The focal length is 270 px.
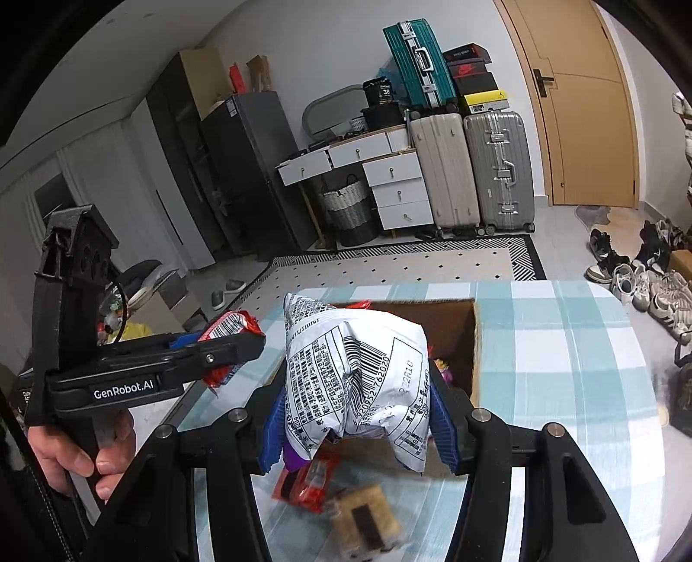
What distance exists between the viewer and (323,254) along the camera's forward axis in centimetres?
198.0

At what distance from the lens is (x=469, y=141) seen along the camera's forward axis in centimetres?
118.0

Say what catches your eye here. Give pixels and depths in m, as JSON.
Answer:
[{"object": "white-and-purple bag", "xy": [359, 372], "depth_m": 0.083}]

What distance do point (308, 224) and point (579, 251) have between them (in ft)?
6.39

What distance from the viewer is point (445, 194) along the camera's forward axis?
1435mm

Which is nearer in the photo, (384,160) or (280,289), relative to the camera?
(384,160)

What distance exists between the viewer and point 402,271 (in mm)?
1424

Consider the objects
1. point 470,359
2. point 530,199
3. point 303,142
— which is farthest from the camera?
point 303,142

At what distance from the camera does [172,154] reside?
1.92 m

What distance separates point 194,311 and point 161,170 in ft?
6.12

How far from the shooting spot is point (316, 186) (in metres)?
1.95

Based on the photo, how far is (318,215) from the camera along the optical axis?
2044 millimetres

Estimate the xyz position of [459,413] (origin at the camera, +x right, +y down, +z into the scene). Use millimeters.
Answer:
(32, 36, 75)

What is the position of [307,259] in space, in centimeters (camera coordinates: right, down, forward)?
(-39.1, -30.4, 199.3)

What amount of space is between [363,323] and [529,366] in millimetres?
286

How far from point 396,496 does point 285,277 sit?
1.78 meters

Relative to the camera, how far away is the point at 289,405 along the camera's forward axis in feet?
0.28

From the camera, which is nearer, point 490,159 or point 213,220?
point 490,159
